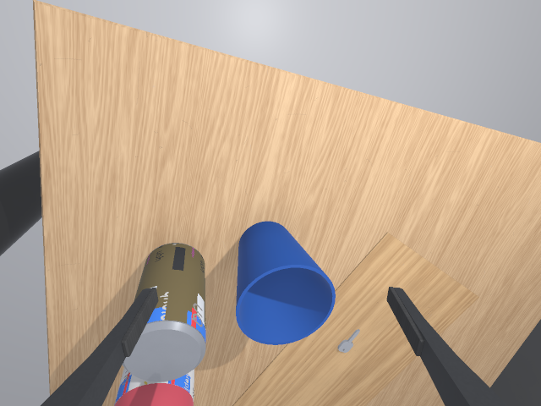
(1) Could you estimate how far the cup located at <280, 293> is from the camera?
Solution: Around 32.9 cm.
(2) Which object, the key located at <348, 342> or the can located at <172, 315>, has more distance to the camera?
Solution: The key.
(3) Report the depth value at point <456, 331>.
Solution: Around 51.0 cm.
(4) If I'm looking through this camera, how far away is point <160, 282>?
Solution: Around 26.6 cm.
(5) distance from the cup located at <280, 293> to point <487, 297>?
Solution: Around 38.6 cm.
(6) How far off is point <200, 314> from whoever took this picture?
Solution: Around 25.7 cm.
(7) Depth to point <415, 37>, please.
Solution: Around 95.9 cm.
